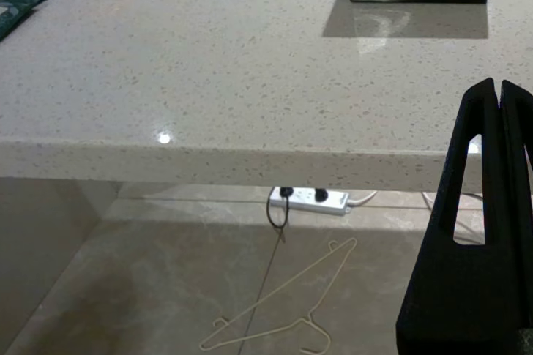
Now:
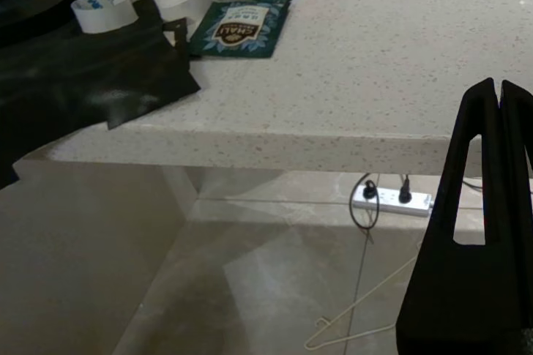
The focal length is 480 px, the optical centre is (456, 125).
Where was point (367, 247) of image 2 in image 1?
[278, 246]
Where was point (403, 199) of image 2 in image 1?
[319, 198]
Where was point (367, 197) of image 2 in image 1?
[283, 196]
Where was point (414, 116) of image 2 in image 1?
[84, 121]
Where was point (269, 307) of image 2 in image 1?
[170, 306]
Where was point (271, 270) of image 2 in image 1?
[178, 269]
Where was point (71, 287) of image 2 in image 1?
out of view
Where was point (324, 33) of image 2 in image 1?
[57, 34]
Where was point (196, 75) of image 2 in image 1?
out of view
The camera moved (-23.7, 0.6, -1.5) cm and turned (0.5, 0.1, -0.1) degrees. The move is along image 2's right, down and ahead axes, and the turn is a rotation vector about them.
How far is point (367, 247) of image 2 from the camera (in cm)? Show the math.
Same point in image 1: (278, 246)
Lens distortion: small
Without the rotation = (278, 246) rotated by (-0.5, -0.1, 0.1) degrees = (276, 250)
Shift in x = 276 - 367 = -91 px
Pixels from centre = 276 - 456 = -180 px
Depth = (focal length × move right - pixels from centre × move ahead) / shift = (480 × (-23.7) - (-180) × (-1.5)) / (-91) = (-11376 - 270) / (-91) = -11646 / (-91) = 128.0 cm
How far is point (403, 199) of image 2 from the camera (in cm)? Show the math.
Same point in image 1: (319, 198)
Lens distortion: small
Without the rotation = (319, 198) rotated by (-0.5, -0.1, 0.1) degrees = (318, 202)
Shift in x = 318 - 403 = -85 px
Pixels from centre = 318 - 456 = -138 px
Depth = (focal length × move right - pixels from centre × move ahead) / shift = (480 × (-23.7) - (-138) × (-1.5)) / (-85) = (-11376 - 207) / (-85) = -11583 / (-85) = 136.3 cm
